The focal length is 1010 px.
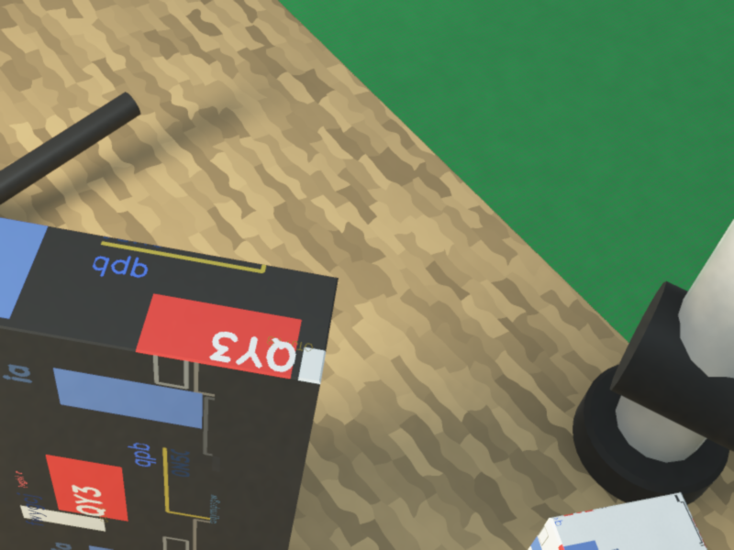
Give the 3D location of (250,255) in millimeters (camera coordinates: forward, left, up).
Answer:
(818, 95, 16)

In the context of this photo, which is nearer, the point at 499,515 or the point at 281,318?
the point at 281,318

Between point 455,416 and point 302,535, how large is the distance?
150 mm

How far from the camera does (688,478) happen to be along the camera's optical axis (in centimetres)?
70.7

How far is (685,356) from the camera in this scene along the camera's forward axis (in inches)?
24.97

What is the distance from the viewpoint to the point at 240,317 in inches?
16.91

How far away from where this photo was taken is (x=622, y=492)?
71.7 centimetres

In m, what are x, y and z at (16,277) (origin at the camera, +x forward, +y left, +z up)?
(0.426, 0.149, -0.001)

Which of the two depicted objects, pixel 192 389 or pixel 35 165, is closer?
pixel 192 389

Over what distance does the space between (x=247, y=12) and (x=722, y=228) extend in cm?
133.3

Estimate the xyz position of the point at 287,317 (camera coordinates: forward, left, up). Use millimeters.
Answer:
(433, 34, -18)

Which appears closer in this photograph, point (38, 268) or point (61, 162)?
point (38, 268)

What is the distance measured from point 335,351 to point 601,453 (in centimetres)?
21.1

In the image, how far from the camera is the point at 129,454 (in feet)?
1.593

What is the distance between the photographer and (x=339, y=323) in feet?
2.590

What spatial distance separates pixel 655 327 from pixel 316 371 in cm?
30.2

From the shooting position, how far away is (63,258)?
43.5cm

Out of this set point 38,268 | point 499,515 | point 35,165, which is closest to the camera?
point 38,268

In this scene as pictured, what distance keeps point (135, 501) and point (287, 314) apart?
16.4 cm

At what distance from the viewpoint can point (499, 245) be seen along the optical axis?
86.2 cm

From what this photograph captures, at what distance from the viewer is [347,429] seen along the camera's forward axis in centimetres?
73.3

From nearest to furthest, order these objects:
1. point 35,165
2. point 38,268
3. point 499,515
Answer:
point 38,268, point 499,515, point 35,165

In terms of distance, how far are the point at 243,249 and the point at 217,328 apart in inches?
15.77
